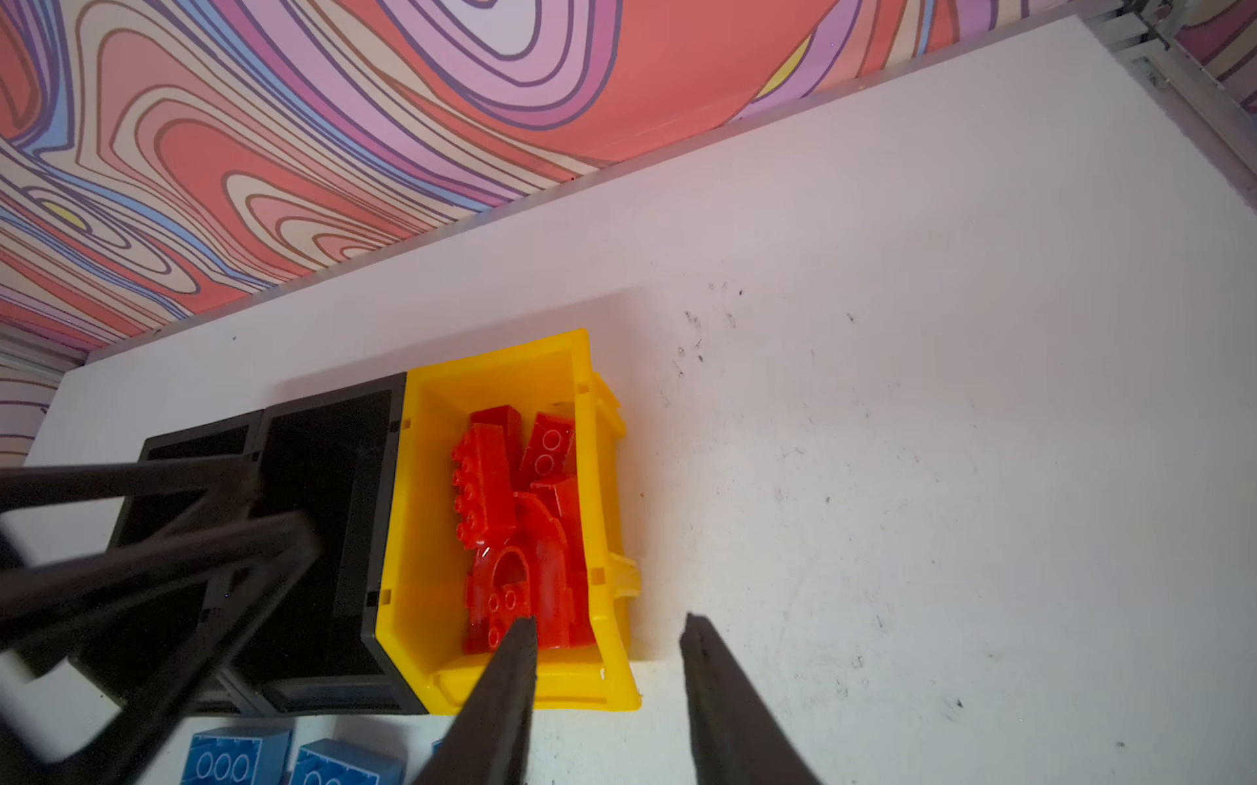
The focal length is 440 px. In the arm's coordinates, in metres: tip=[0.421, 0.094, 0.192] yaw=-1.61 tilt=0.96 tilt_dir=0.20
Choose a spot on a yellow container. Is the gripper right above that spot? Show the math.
Yellow container: at (539, 377)
Spot straight below the gripper: (702, 626)
Gap right in the image ≈ -0.079 m
Gap up in the image ≈ 0.129 m
Image right, in the arm's axes = (cos(yaw), sin(yaw)) = (cos(-1.61), sin(-1.61)) = (-0.039, -0.999)
Image up, in the arm's axes = (-sin(yaw), cos(yaw)) = (0.999, -0.039)
Move = gap right × image right + gap up × image up = -0.079 × (-0.039, -0.999) + 0.129 × (0.999, -0.039) = (0.132, 0.074) m
New position = tip + move = (0.421, 0.094) + (0.132, 0.074) = (0.553, 0.168) m
Distance to move = √(0.132² + 0.074²) = 0.151 m
Lined up (within 0.02 m)? 0.151 ≥ 0.02, so no
